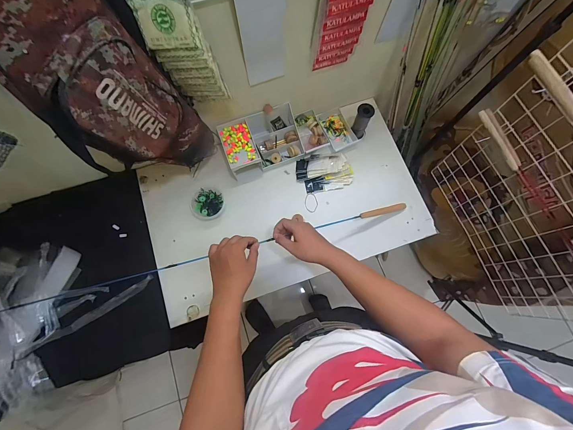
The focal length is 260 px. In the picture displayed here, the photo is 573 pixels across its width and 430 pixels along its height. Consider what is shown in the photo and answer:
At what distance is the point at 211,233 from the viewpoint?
0.77 metres

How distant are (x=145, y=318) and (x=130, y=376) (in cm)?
77.2

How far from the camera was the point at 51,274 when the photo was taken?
0.73m

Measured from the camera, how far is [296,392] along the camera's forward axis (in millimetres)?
315

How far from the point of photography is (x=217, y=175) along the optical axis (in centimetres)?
83.3

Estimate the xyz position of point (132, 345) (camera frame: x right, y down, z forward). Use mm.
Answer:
(-445, 375, 759)

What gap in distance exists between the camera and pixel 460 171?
0.93 m

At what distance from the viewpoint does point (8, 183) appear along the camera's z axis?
0.71 metres

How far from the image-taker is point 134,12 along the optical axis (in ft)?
1.37

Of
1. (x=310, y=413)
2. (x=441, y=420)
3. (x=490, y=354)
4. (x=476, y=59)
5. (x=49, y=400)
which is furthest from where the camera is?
(x=476, y=59)

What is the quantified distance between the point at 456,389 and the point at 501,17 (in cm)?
87.2

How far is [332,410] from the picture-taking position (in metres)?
0.26

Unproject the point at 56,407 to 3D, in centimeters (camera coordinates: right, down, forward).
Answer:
(-60.2, 50.4, 69.1)

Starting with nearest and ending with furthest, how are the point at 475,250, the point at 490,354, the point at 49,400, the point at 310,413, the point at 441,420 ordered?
the point at 441,420 → the point at 310,413 → the point at 490,354 → the point at 49,400 → the point at 475,250

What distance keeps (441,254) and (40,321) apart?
148.6 cm

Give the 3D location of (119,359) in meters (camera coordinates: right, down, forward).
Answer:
(-0.469, 0.405, 0.740)

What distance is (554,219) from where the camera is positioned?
67.9 cm

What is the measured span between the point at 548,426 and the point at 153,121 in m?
0.62

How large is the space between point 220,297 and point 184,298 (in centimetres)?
30.7

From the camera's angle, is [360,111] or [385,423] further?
[360,111]

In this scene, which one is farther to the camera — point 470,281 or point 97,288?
point 470,281

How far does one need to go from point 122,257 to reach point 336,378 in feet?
2.33

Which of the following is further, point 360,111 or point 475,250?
point 475,250
